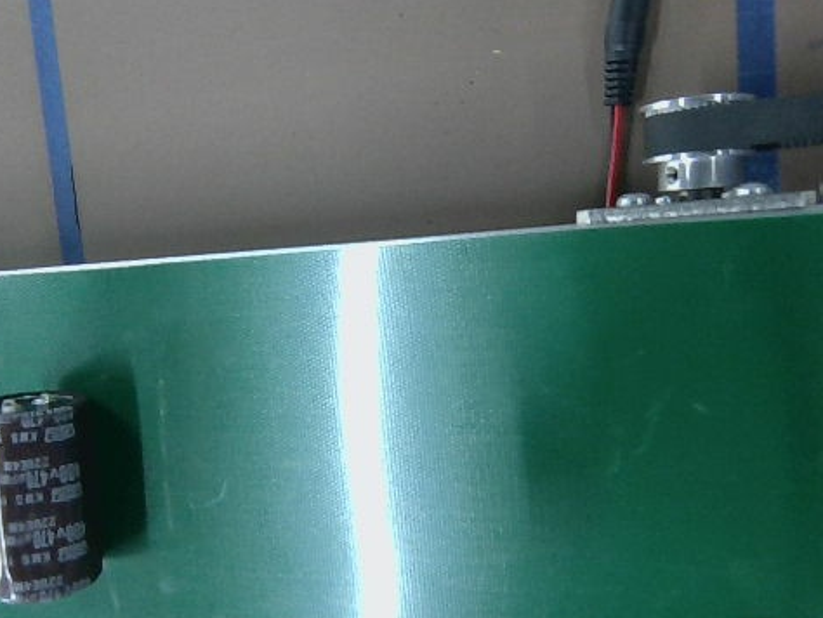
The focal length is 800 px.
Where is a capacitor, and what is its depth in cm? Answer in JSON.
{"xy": [25, 440], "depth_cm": 20.6}
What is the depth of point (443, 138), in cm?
25.0
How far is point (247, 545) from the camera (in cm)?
21.7
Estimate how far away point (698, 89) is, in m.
0.225
